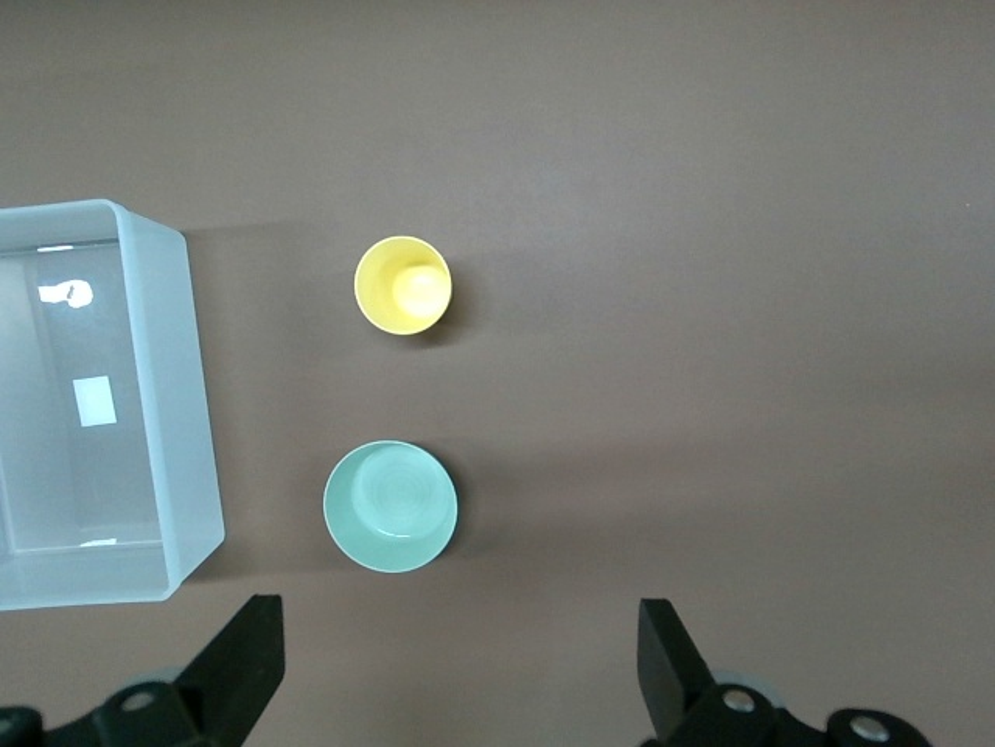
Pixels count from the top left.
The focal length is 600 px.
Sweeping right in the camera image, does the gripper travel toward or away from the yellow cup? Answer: away from
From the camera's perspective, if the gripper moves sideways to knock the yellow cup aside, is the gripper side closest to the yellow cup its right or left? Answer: left
